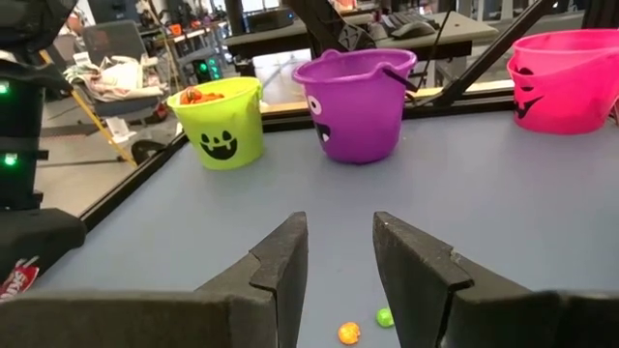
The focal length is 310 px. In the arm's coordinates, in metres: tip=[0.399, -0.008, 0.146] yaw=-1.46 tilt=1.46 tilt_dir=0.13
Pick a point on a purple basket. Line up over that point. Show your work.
Purple basket: at (353, 95)
Where the gripper would land: below the image
Gap right in the image ≈ 0.036 m
Gap up in the image ≈ 0.289 m
Image right, in the arm's axes = (cos(yaw), sin(yaw)) = (cos(-1.46), sin(-1.46)) = (0.111, -0.994)
Image up, in the arm's axes = (-sin(yaw), cos(yaw)) = (0.994, 0.111)
Move = gap right * image right + gap up * image up = 0.036 * (0.111, -0.994) + 0.289 * (0.994, 0.111) = (0.291, -0.004) m
Target = tip + move = (0.399, -0.008) + (0.291, -0.004) = (0.690, -0.012) m
Length of the move = sqrt(0.291^2 + (-0.004)^2) = 0.291 m
Lined up before the move (within 0.02 m)? 0.291 >= 0.02, so no
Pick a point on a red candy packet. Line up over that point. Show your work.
Red candy packet: at (17, 283)
Where the gripper would land: below the image
Gap right in the image ≈ -0.324 m
Gap up in the image ≈ 0.139 m
Image right, in the arm's axes = (cos(yaw), sin(yaw)) = (cos(-1.46), sin(-1.46)) = (0.111, -0.994)
Image up, in the arm's axes = (-sin(yaw), cos(yaw)) = (0.994, 0.111)
Move = gap right * image right + gap up * image up = -0.324 * (0.111, -0.994) + 0.139 * (0.994, 0.111) = (0.102, 0.337) m
Target = tip + move = (0.399, -0.008) + (0.102, 0.337) = (0.501, 0.329) m
Length of the move = sqrt(0.102^2 + 0.337^2) = 0.352 m
Lined up before the move (within 0.02 m)? 0.352 >= 0.02, so no
